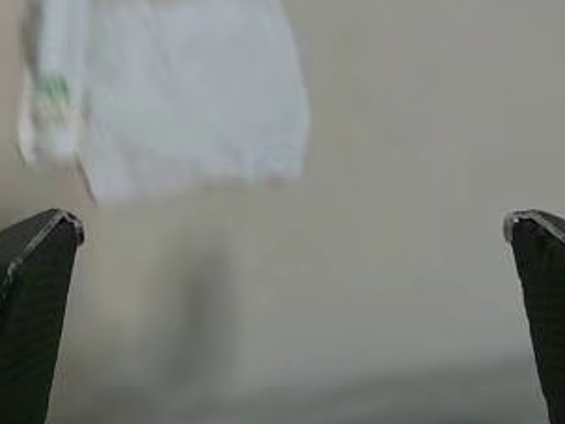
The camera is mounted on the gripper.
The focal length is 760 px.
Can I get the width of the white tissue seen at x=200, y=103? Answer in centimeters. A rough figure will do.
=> 9 centimeters
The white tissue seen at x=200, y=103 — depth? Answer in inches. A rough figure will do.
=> 12 inches
